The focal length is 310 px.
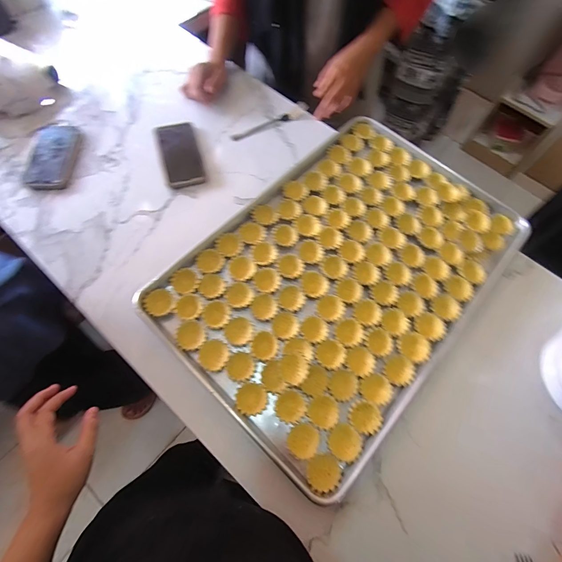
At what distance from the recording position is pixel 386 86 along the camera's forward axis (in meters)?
1.50

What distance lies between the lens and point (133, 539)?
0.31 meters

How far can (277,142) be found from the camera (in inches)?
25.43

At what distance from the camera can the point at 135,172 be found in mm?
599

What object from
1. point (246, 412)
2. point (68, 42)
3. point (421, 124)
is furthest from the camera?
point (421, 124)

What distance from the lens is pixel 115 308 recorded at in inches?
19.30

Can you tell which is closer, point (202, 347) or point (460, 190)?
point (202, 347)

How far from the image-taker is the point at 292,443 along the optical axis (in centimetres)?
42.1

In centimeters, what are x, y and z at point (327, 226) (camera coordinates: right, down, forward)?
(8.2, -9.7, 55.6)

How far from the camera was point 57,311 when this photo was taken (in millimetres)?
540

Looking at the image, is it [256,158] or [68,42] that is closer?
[256,158]

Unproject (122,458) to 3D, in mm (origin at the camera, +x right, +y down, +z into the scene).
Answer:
(-576, 645, 1138)

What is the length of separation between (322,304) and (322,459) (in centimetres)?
21.6

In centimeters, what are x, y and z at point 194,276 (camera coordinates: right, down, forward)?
(-14.0, -0.8, 50.8)

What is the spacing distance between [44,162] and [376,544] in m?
0.80

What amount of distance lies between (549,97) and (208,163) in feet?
5.70

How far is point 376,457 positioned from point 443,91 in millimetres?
1609

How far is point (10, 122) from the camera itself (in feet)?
2.05

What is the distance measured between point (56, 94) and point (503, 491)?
1062 mm

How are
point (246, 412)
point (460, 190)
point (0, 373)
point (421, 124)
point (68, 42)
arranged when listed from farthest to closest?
point (421, 124)
point (68, 42)
point (460, 190)
point (0, 373)
point (246, 412)

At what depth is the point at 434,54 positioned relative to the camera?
1233 mm

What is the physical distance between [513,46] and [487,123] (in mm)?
333

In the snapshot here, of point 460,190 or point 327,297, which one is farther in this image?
point 460,190
